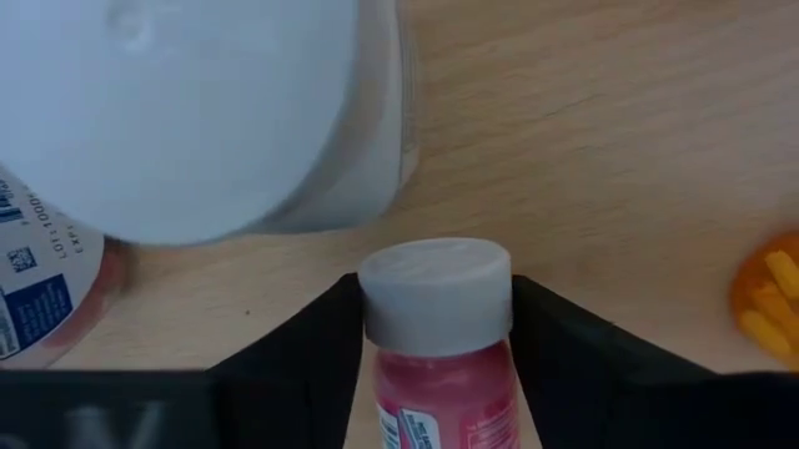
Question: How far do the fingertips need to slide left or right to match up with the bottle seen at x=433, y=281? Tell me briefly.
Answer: 0.3 centimeters to the left to line up with the bottle seen at x=433, y=281.

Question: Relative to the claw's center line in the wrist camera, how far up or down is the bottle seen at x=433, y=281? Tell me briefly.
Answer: It's 1.6 centimeters up.

